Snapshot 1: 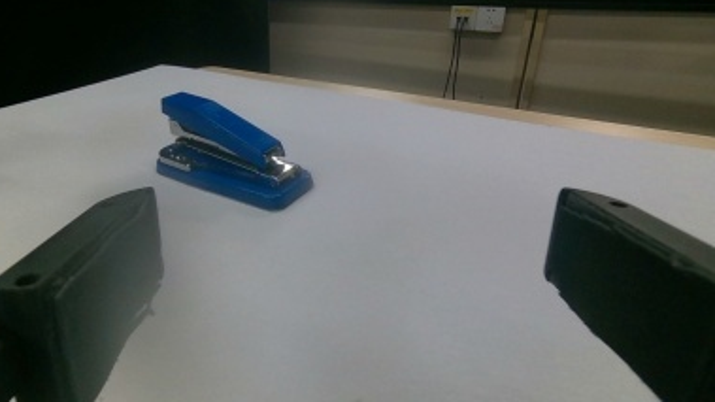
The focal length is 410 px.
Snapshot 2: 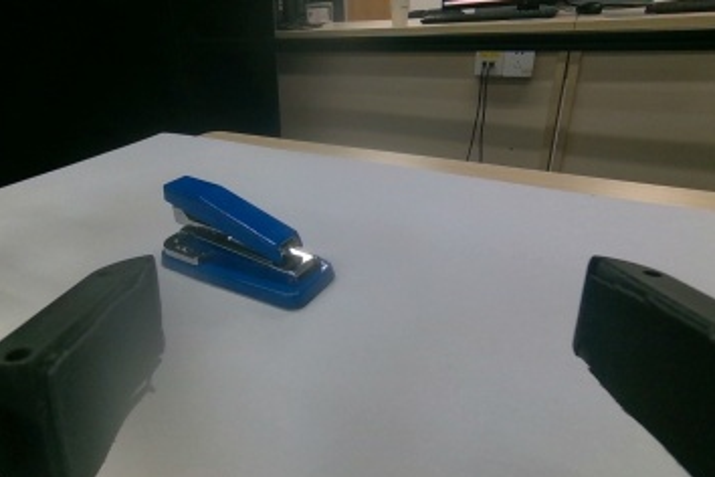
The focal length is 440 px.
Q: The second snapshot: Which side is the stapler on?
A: left
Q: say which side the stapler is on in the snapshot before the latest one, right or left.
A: left
